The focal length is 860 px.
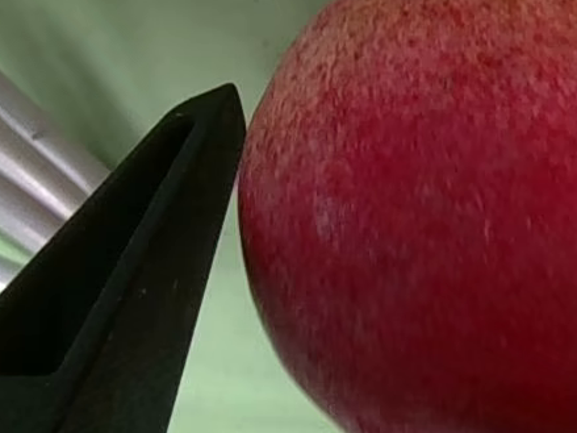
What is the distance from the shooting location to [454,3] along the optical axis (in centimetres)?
9.2

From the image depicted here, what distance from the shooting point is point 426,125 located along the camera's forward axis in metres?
0.087

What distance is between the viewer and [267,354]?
19.0 centimetres

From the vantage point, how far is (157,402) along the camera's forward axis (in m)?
0.104

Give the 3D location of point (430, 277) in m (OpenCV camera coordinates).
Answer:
(0.014, 0.006, 0.085)

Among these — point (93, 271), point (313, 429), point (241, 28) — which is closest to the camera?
point (93, 271)

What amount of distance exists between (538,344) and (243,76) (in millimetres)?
89

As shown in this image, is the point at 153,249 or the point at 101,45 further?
the point at 101,45

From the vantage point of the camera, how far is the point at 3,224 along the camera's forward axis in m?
0.166

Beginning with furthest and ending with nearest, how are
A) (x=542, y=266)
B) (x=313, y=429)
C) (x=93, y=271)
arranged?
1. (x=313, y=429)
2. (x=93, y=271)
3. (x=542, y=266)

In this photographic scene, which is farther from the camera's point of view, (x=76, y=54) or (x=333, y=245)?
(x=76, y=54)

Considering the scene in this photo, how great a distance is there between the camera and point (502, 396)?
85 mm

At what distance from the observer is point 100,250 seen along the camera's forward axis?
4.03 inches

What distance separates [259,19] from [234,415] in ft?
0.306

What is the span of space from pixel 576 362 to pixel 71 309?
2.06 inches

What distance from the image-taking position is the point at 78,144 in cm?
17.1

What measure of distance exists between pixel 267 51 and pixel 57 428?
8.7 centimetres

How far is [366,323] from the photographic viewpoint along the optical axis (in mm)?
91

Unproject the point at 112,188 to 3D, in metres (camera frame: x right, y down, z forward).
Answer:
(-0.020, -0.003, 0.107)

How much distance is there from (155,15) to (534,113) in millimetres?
89

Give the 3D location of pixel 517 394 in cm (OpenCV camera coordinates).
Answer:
(2.3, 1.8, 8.4)

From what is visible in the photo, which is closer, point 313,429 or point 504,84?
point 504,84

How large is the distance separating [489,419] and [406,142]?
0.097ft
